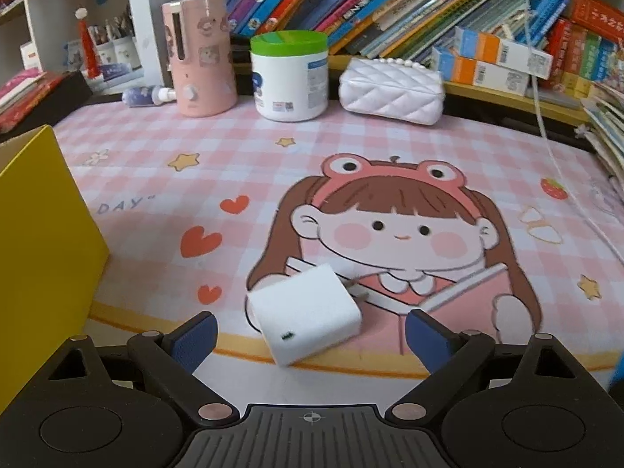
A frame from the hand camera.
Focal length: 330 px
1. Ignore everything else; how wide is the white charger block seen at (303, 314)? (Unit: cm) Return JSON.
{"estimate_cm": 5.1}
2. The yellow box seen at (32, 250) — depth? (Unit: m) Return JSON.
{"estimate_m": 0.140}
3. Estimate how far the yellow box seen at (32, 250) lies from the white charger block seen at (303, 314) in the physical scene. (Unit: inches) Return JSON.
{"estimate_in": 6.5}
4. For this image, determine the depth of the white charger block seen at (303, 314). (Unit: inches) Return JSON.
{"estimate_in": 6.7}
